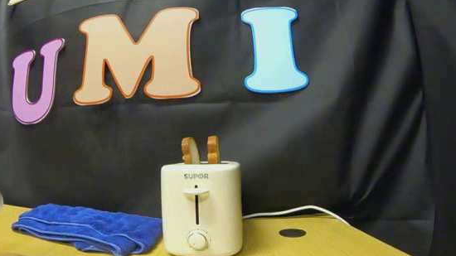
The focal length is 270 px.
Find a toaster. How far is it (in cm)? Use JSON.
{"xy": [201, 208], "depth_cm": 40.4}
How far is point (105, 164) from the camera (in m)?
0.72
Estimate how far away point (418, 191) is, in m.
0.66
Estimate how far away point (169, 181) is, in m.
0.41
